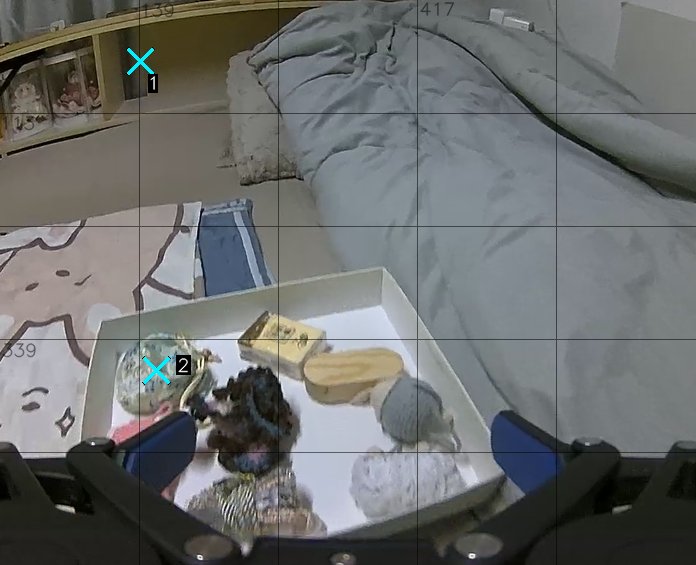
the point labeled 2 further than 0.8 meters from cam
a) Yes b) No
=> b)
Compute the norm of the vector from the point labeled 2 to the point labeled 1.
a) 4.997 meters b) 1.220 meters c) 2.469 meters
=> b)
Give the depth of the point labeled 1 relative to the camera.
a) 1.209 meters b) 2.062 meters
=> a)
